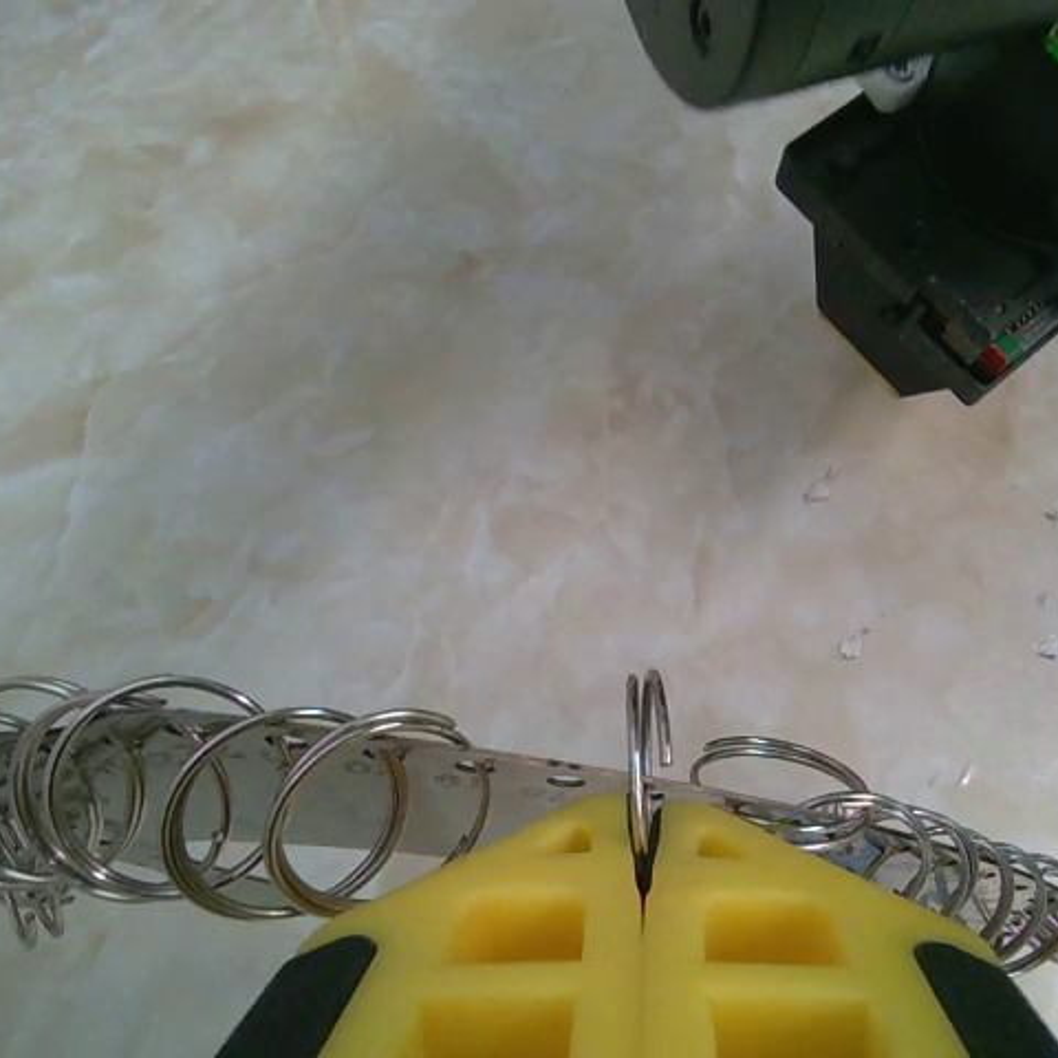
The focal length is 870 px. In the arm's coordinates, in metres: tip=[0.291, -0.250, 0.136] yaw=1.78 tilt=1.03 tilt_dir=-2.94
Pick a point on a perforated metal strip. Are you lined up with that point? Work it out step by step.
Perforated metal strip: at (510, 774)
Spot straight below the gripper: (635, 977)
Offset right in the image ≈ -0.018 m
Offset up in the image ≈ 0.015 m
Image right, in the arm's axes = (cos(yaw), sin(yaw)) = (cos(1.78), sin(1.78)) = (-0.208, 0.978)
Image up, in the arm's axes = (-sin(yaw), cos(yaw)) = (-0.978, -0.208)
Move = offset right * image right + offset up * image up = -0.018 * (-0.208, 0.978) + 0.015 * (-0.978, -0.208) = (-0.011, -0.021) m
Target = tip + move = (0.291, -0.250) + (-0.011, -0.021) = (0.280, -0.271) m
Distance to move = sqrt((-0.011)^2 + (-0.021)^2) = 0.024 m
Lined up (within 0.02 m)? 0.024 >= 0.02, so no
